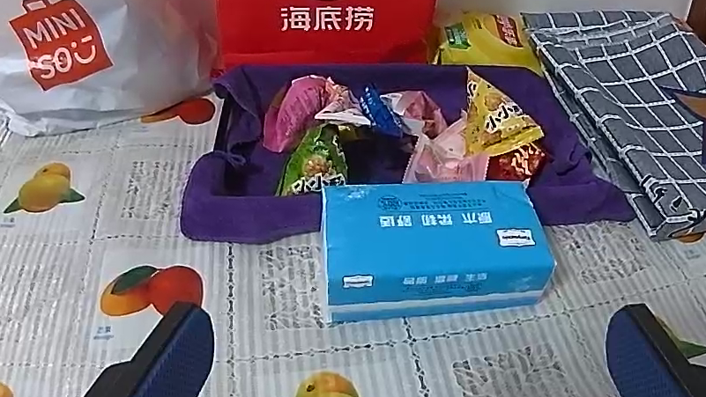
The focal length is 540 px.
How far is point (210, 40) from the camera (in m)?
0.596
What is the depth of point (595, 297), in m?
0.406
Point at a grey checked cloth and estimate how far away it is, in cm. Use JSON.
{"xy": [613, 64], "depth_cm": 63.5}
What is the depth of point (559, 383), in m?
0.345
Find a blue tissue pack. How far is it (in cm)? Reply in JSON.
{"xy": [412, 247], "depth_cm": 35.5}
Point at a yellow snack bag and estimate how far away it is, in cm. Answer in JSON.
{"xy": [471, 40], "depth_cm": 62.5}
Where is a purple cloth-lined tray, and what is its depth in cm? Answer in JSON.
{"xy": [231, 191], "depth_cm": 43.6}
